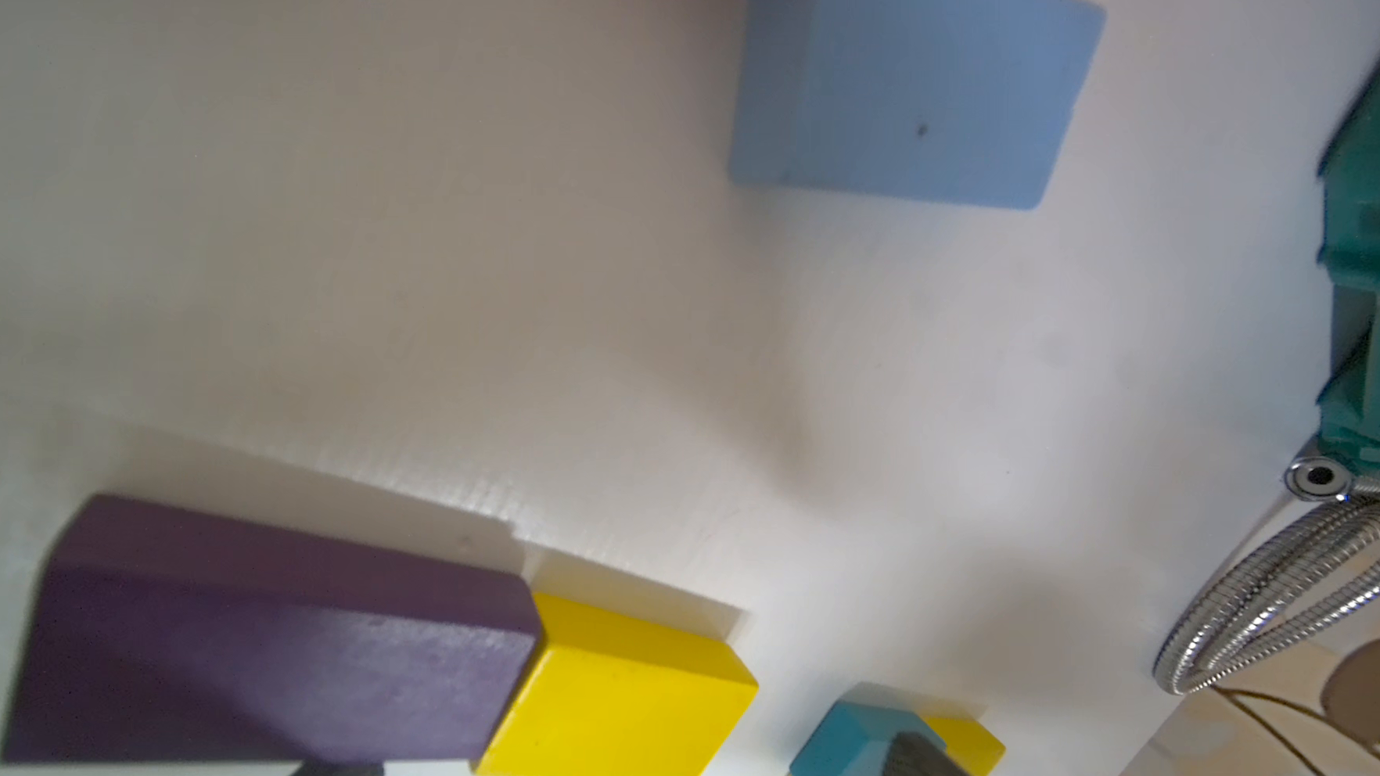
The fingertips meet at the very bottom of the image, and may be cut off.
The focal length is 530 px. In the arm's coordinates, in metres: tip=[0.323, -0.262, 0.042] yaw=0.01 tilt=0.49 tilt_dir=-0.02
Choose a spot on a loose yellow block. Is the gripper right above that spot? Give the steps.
Loose yellow block: pixel (613, 703)
Where the gripper would land: (609, 715)
Gap right in the picture ≈ 0.001 m
Gap up in the picture ≈ 0.003 m
Picture right, in the arm's axes = (cos(yaw), sin(yaw)) = (cos(0.01), sin(0.01)) = (1.000, 0.010)
Picture up, in the arm's axes = (-sin(yaw), cos(yaw)) = (-0.010, 1.000)
Move = gap right × picture right + gap up × picture up = 0.001 × (1.000, 0.010) + 0.003 × (-0.010, 1.000) = (0.001, 0.003) m
New position = tip + move = (0.323, -0.262) + (0.001, 0.003) = (0.324, -0.259) m
Length of the move = √(0.001² + 0.003²) = 0.003 m
Lined up (within 0.02 m)? 0.003 < 0.02, so yes
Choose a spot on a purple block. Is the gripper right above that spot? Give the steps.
Purple block: pixel (272, 653)
Where the gripper would land: (609, 715)
Gap right in the picture ≈ -0.048 m
Gap up in the picture ≈ 0.035 m
Picture right, in the arm's axes = (cos(yaw), sin(yaw)) = (cos(0.01), sin(0.01)) = (1.000, 0.010)
Picture up, in the arm's axes = (-sin(yaw), cos(yaw)) = (-0.010, 1.000)
Move = gap right × picture right + gap up × picture up = -0.048 × (1.000, 0.010) + 0.035 × (-0.010, 1.000) = (-0.048, 0.035) m
New position = tip + move = (0.323, -0.262) + (-0.048, 0.035) = (0.275, -0.227) m
Length of the move = √((-0.048)² + 0.035²) = 0.059 m
Lined up (within 0.02 m)? 0.059 ≥ 0.02, so no
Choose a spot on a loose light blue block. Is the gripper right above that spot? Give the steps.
Loose light blue block: pixel (905, 99)
Where the gripper would land: (609, 715)
Gap right in the picture ≈ 0.048 m
Gap up in the picture ≈ 0.098 m
Picture right, in the arm's axes = (cos(yaw), sin(yaw)) = (cos(0.01), sin(0.01)) = (1.000, 0.010)
Picture up, in the arm's axes = (-sin(yaw), cos(yaw)) = (-0.010, 1.000)
Move = gap right × picture right + gap up × picture up = 0.048 × (1.000, 0.010) + 0.098 × (-0.010, 1.000) = (0.047, 0.098) m
New position = tip + move = (0.323, -0.262) + (0.047, 0.098) = (0.370, -0.164) m
Length of the move = √(0.047² + 0.098²) = 0.109 m
Lined up (within 0.02 m)? 0.109 ≥ 0.02, so no
